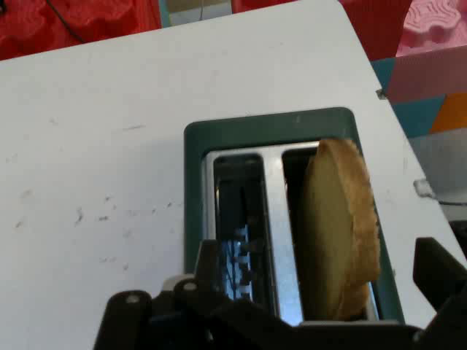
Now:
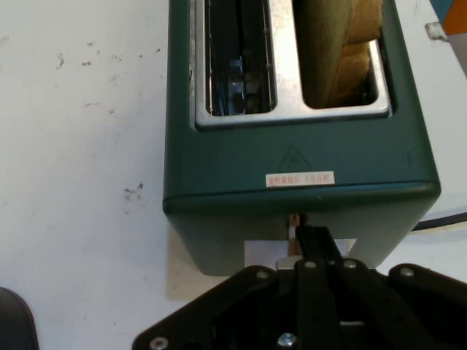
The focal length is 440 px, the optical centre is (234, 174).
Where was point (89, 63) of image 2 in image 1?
[106, 217]
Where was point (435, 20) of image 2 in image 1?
[423, 176]
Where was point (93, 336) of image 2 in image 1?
out of view
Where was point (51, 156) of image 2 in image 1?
[69, 316]
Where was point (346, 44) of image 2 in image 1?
[343, 290]
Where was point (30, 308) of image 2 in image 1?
out of view
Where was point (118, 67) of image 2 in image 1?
[133, 221]
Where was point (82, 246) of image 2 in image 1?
out of view
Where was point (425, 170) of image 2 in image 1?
out of view
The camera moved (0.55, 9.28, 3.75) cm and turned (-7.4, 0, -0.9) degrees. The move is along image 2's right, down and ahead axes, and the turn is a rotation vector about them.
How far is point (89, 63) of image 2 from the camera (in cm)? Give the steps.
Same point in image 1: (106, 217)
Lens distortion: small
Without the rotation = (106, 217) rotated by (7.4, 0, 0.9) degrees = (106, 158)
Shift in y = 158 - 63 = 95 px
Pixels from centre = 158 - 174 = -16 px
Depth = (focal length * move down - pixels from centre * move ahead) / shift = (440 * 9.28 - (-16) * 3.75) / 95 = (4083.2 - (-60)) / 95 = 4143.2 / 95 = 43.6 cm
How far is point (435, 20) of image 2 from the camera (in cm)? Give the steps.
Same point in image 1: (423, 176)
Lens distortion: small
Without the rotation = (423, 176) rotated by (7.4, 0, 0.9) degrees = (425, 122)
Shift in y = 122 - 20 = 102 px
Pixels from centre = 122 - 174 = -52 px
Depth = (focal length * move down - pixels from centre * move ahead) / shift = (440 * 9.28 - (-52) * 3.75) / 102 = (4083.2 - (-195)) / 102 = 4278.2 / 102 = 41.9 cm
